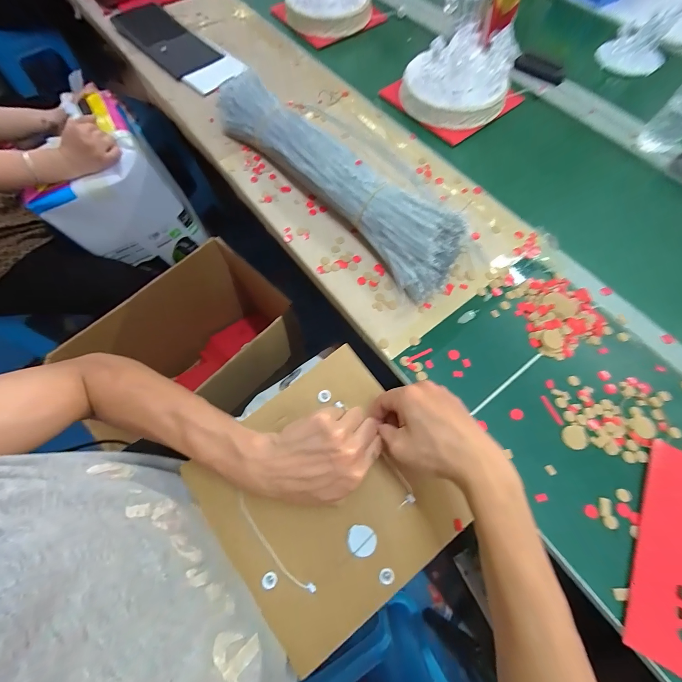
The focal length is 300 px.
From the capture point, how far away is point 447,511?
0.999 feet

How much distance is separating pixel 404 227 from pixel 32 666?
47.2cm

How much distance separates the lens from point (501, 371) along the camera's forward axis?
415mm

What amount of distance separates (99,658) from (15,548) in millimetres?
65

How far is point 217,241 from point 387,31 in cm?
67.0

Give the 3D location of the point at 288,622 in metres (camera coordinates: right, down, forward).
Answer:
(-0.048, 0.256, 0.277)

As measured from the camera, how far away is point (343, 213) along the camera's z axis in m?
0.484

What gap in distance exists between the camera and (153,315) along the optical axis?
1029mm

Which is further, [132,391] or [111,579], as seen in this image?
[132,391]

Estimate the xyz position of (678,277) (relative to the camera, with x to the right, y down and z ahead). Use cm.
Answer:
(73.3, -13.8, 66.1)

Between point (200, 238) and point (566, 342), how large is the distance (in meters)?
0.936

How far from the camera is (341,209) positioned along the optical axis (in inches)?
19.01

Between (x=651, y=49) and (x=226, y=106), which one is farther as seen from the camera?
(x=651, y=49)

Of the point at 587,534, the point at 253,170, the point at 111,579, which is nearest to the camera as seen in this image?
the point at 111,579

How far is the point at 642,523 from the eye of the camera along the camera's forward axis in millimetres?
344

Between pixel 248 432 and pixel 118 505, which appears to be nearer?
pixel 118 505

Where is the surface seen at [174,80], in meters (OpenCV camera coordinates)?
(-0.358, -0.559, 0.655)

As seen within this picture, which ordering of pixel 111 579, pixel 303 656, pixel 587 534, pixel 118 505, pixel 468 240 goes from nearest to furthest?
pixel 111 579 → pixel 118 505 → pixel 303 656 → pixel 587 534 → pixel 468 240

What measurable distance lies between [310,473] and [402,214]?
0.353m

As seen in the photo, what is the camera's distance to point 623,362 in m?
0.417

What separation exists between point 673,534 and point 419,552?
29.9cm

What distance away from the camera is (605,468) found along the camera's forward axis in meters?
0.366

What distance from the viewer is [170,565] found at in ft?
0.692
